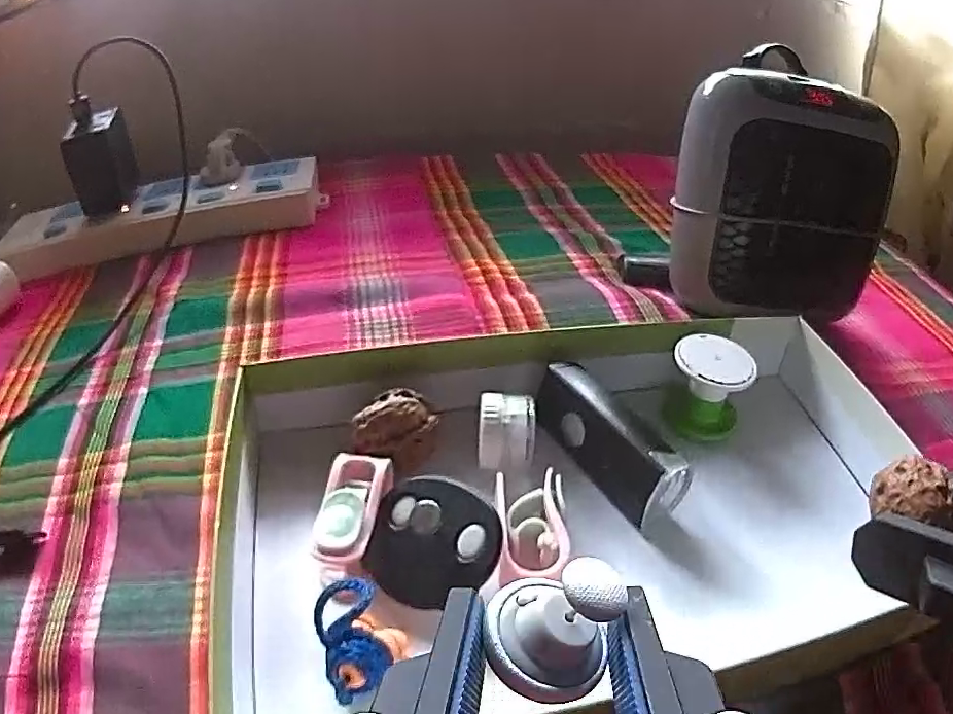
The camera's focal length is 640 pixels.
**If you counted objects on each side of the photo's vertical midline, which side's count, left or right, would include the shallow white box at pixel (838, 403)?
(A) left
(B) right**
B

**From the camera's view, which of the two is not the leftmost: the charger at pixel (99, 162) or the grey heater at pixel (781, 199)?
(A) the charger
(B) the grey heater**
B

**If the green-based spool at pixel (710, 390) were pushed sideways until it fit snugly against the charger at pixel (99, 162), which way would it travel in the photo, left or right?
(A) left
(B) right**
A

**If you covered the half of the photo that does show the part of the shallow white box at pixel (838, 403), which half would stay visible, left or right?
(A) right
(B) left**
B

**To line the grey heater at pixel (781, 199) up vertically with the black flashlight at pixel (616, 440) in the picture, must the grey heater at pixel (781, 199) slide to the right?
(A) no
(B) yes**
A

